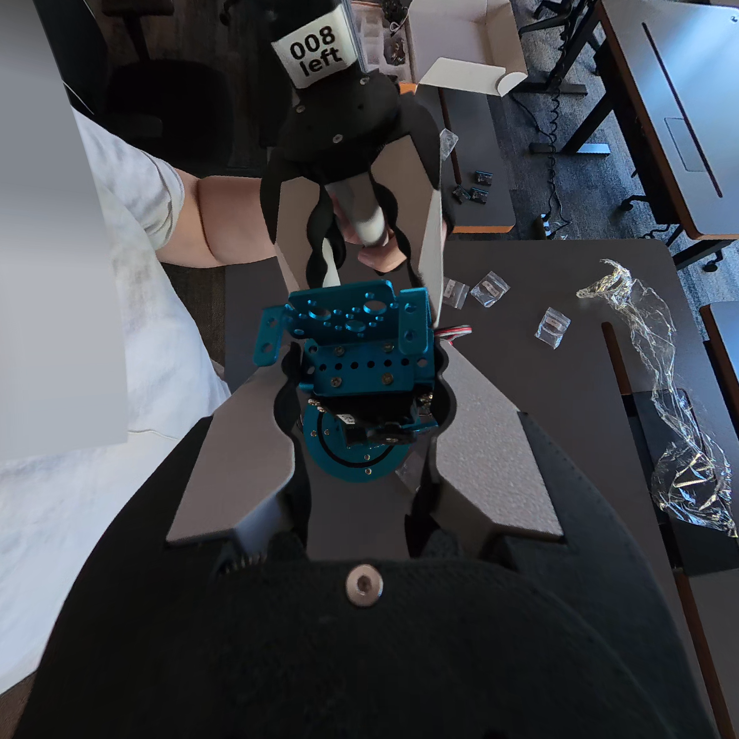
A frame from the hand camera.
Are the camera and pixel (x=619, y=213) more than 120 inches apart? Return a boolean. False
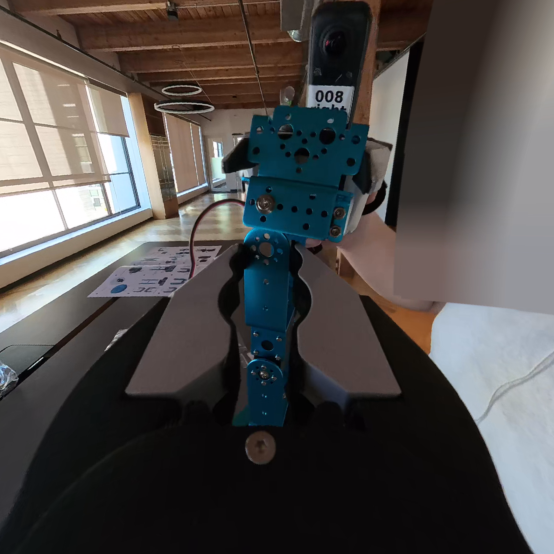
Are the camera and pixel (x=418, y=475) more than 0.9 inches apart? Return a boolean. True
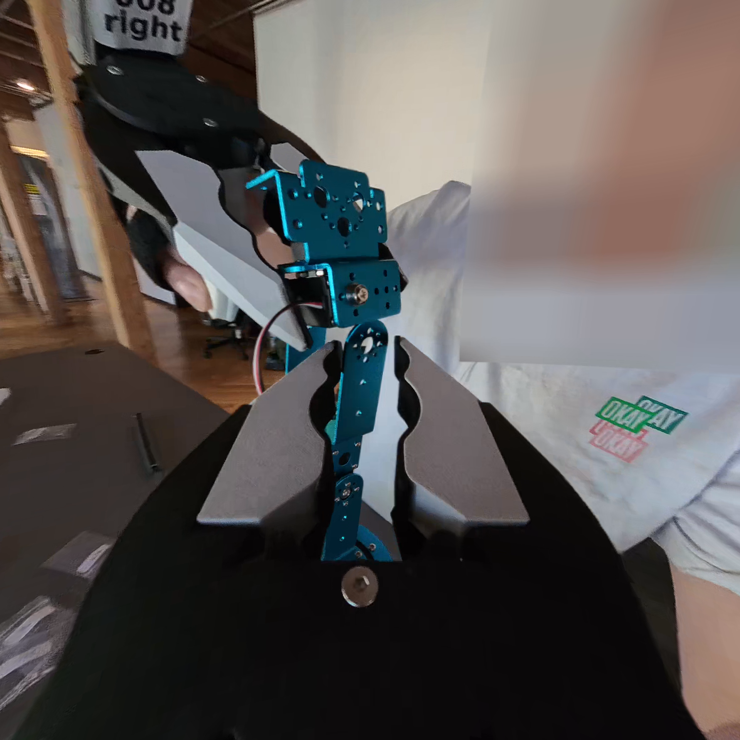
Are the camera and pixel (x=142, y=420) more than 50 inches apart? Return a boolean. False
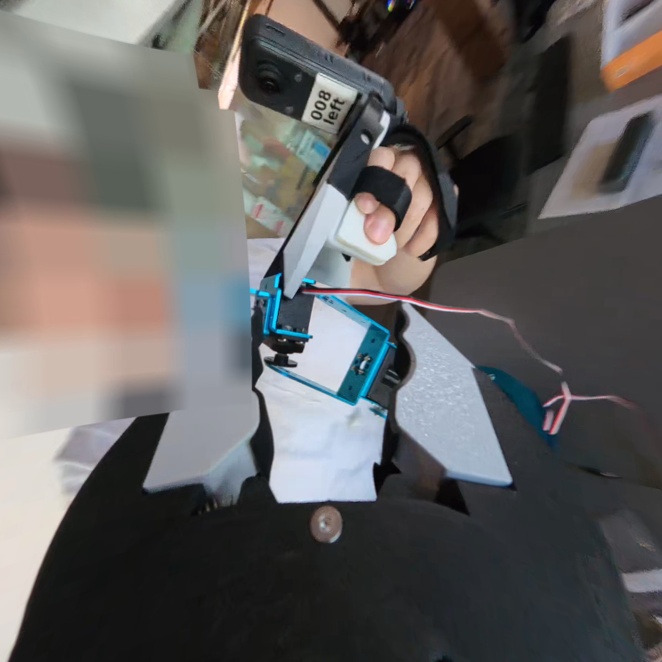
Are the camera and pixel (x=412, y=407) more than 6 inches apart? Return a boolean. False
